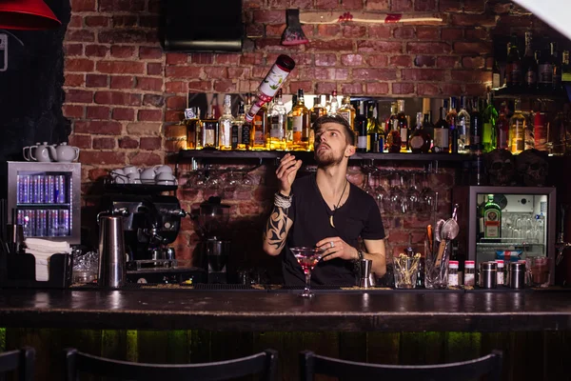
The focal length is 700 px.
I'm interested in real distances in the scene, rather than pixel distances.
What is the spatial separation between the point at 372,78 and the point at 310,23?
519 mm

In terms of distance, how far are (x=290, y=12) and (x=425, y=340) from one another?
104 inches

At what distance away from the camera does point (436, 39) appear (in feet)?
14.6

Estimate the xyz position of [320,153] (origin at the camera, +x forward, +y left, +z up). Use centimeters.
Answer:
(360, -18, 19)

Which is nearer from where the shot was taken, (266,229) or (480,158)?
(266,229)

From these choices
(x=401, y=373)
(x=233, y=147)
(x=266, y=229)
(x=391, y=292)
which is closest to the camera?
(x=401, y=373)

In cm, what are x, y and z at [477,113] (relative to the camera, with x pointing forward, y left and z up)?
(429, -117, 47)

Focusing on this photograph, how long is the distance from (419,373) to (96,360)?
29.9 inches

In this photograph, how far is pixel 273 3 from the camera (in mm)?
4367

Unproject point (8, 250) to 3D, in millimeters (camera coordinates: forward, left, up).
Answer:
(2793, 1102, -240)

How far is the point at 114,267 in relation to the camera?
8.77 ft

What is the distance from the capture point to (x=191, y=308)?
2.18m

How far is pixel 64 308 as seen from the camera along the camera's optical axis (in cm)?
214

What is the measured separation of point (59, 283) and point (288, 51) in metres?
2.30

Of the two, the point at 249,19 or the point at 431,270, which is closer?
the point at 431,270

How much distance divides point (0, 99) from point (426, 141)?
8.61 feet

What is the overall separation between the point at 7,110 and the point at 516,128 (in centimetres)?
313

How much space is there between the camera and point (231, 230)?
4.35 metres

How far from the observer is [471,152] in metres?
4.21

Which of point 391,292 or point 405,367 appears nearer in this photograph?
point 405,367

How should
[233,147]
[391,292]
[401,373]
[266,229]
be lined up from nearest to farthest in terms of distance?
[401,373]
[391,292]
[266,229]
[233,147]

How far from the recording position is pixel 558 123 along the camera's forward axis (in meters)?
4.34

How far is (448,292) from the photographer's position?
8.82 ft
